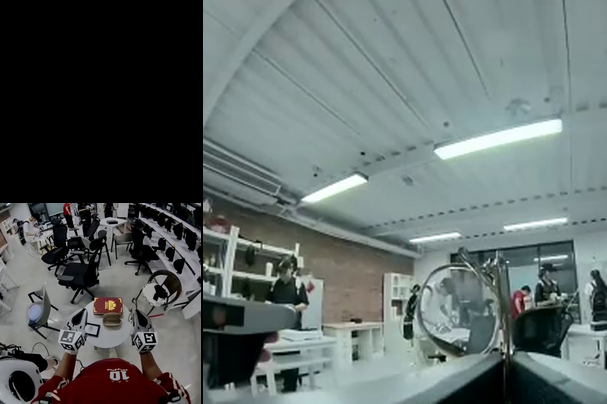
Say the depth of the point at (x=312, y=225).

4.54 m

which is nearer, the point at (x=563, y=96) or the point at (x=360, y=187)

the point at (x=563, y=96)

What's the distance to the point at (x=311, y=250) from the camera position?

4.58 m

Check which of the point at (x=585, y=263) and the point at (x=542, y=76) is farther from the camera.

the point at (x=585, y=263)

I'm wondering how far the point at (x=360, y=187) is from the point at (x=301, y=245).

1.68 m

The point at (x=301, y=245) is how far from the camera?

4.46 m

